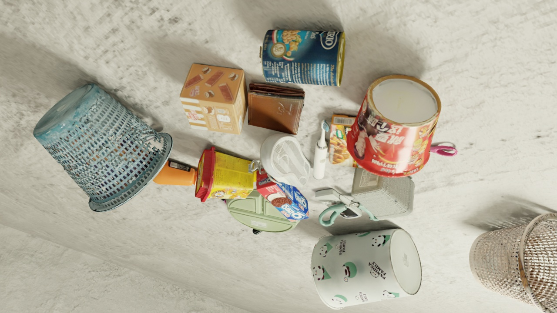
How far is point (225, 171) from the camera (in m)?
0.90
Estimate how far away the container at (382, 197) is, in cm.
86.4
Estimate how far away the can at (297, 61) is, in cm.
57.1
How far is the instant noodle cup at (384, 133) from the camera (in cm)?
62.2
